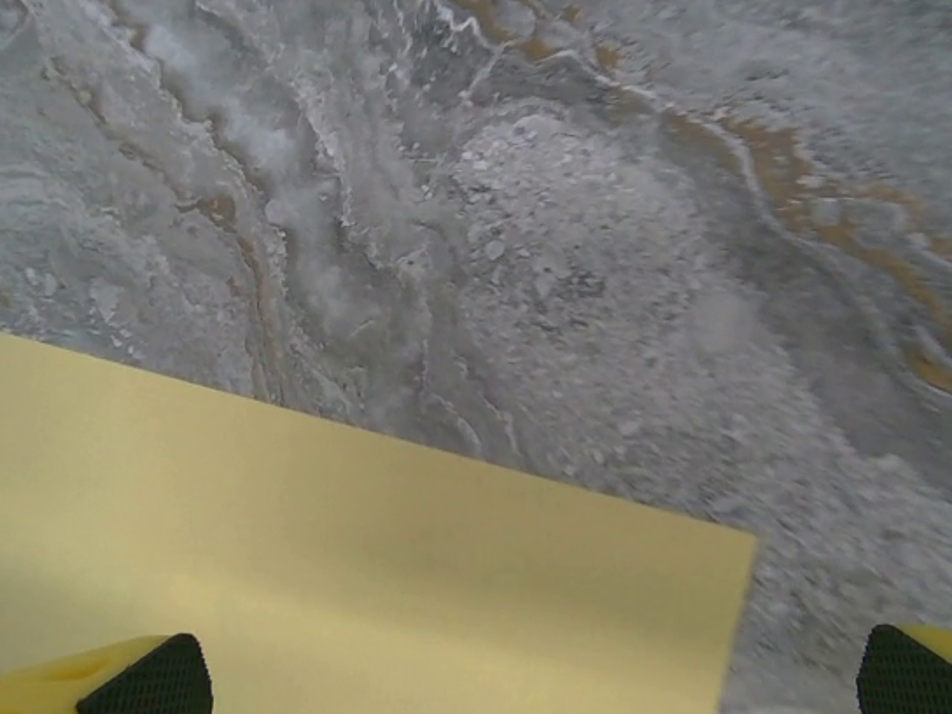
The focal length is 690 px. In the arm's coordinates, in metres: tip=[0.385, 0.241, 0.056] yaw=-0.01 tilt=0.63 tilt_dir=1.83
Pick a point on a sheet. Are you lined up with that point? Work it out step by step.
Sheet: pixel (350, 632)
Going straight down, the gripper lands at: (572, 622)
Gap right in the image ~ -0.045 m
Gap up in the image ~ -0.003 m
Image right, in the arm's axes = (cos(yaw), sin(yaw)) = (cos(-0.01), sin(-0.01)) = (1.000, -0.010)
Image up, in the arm's axes = (-sin(yaw), cos(yaw)) = (0.010, 1.000)
Move = gap right * image right + gap up * image up = -0.045 * (1.000, -0.010) + (-0.003) * (0.010, 1.000) = (-0.045, -0.003) m
Goal = tip + move = (0.385, 0.241) + (-0.045, -0.003) = (0.340, 0.238) m
Length of the move = sqrt((-0.045)**2 + (-0.003)**2) = 0.045 m
Lined up (within 0.02 m)? 0.045 >= 0.02, so no
